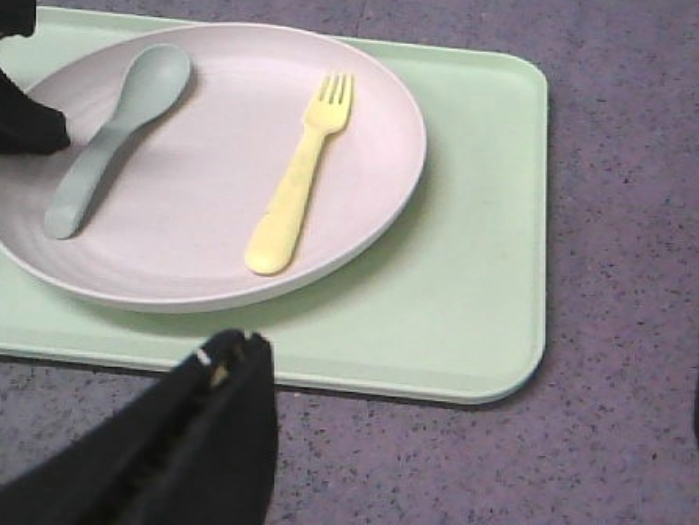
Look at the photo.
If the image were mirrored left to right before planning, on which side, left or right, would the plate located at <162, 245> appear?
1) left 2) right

2)

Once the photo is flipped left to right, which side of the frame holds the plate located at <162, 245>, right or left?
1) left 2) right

2)

